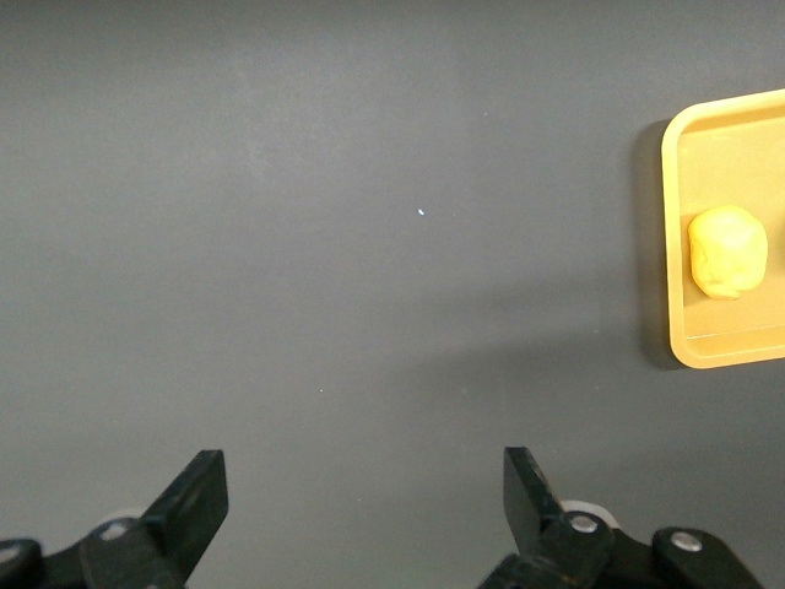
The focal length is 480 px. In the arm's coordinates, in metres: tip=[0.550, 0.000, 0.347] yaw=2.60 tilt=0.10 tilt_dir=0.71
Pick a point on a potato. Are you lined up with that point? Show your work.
Potato: at (726, 253)
Spot straight below the gripper: (397, 298)
Gap right in the picture ≈ 0.311 m
Gap up in the picture ≈ 0.048 m
Picture right, in the arm's axes = (cos(yaw), sin(yaw)) = (cos(2.60), sin(2.60)) = (-0.857, 0.516)
Picture up, in the arm's axes = (-sin(yaw), cos(yaw)) = (-0.516, -0.857)
Move = gap right · picture right + gap up · picture up = 0.311 · (-0.857, 0.516) + 0.048 · (-0.516, -0.857) = (-0.291, 0.119) m
New position = tip + move = (0.550, 0.000) + (-0.291, 0.119) = (0.259, 0.119) m
Distance to move = √((-0.291)² + 0.119²) = 0.314 m
Lined up (within 0.02 m)? 0.314 ≥ 0.02, so no
